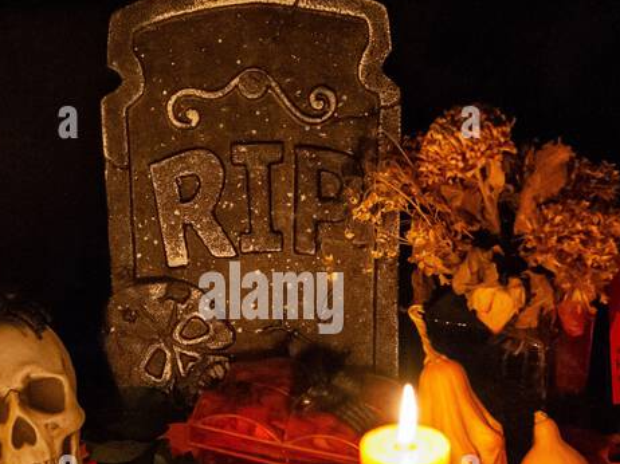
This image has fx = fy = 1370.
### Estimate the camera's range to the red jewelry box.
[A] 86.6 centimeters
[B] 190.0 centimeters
[A]

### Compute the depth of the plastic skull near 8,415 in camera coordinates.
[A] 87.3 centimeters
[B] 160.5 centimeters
[A]

